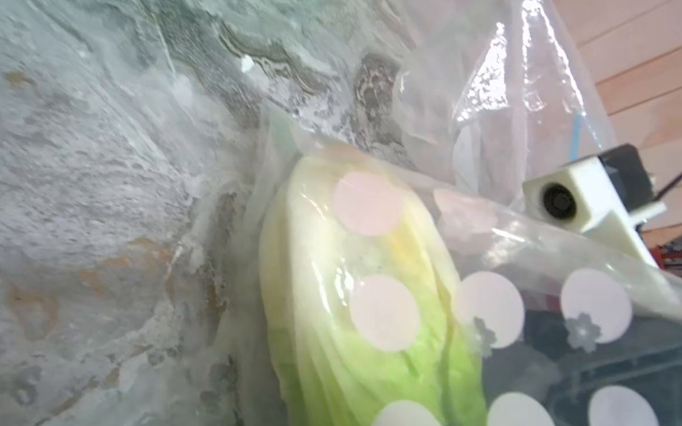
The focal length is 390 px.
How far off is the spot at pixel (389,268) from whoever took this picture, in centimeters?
13.8
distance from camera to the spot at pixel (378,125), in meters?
0.303
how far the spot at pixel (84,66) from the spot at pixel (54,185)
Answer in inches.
1.9
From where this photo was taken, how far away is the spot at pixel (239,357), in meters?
0.158
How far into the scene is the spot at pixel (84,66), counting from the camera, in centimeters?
13.9
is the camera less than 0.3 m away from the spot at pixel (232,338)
yes
